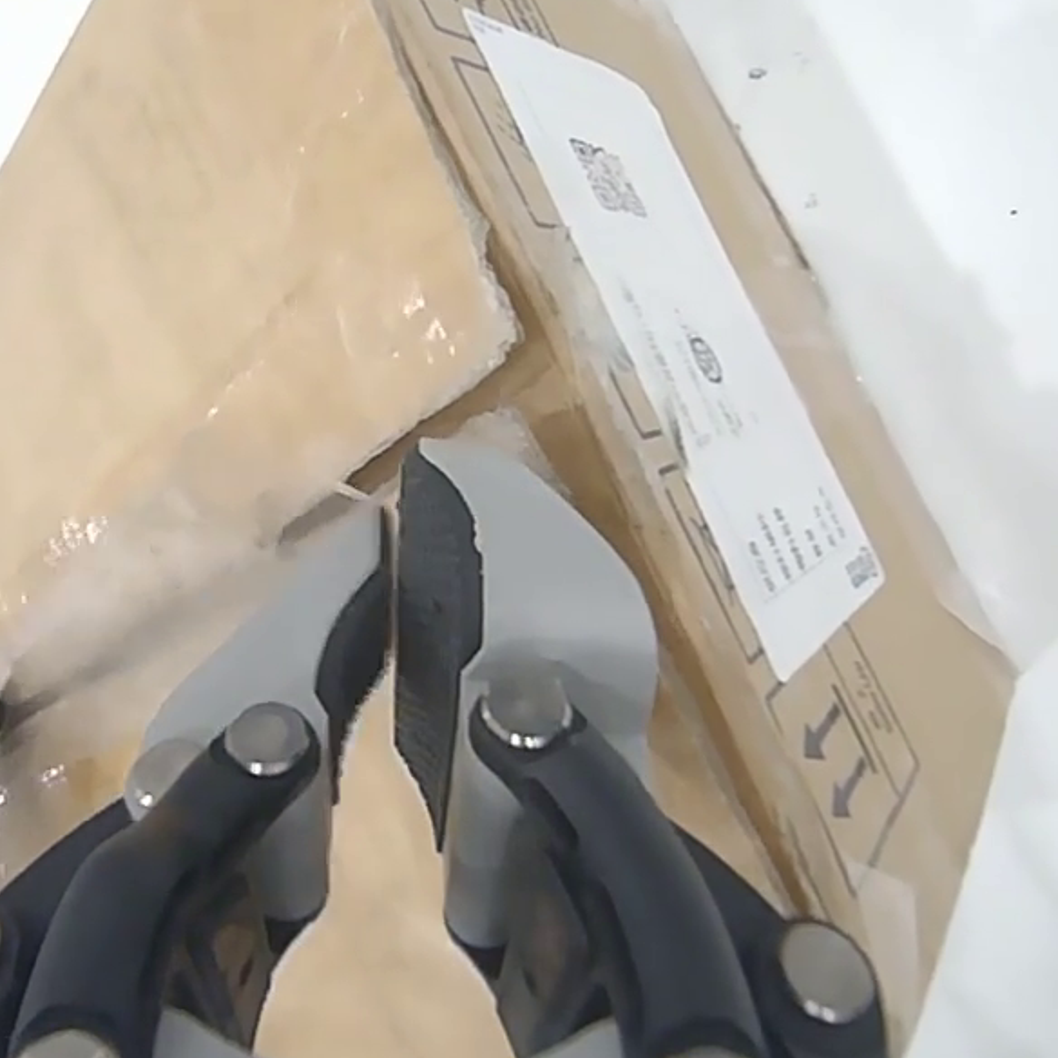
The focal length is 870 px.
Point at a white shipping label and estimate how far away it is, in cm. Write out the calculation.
Pixel: (676, 310)
Edge pixels: (557, 47), (834, 633)
Size in the image = √((834 - 557)² + (633 - 47)²) = 648 px
True size ≈ 12.8 cm
Distance from the camera = focal length · true size / size in the image = 870 · 12.8 / 648 = 17.2 cm
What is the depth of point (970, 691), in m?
0.206
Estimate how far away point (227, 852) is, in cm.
7.3
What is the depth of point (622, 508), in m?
0.119
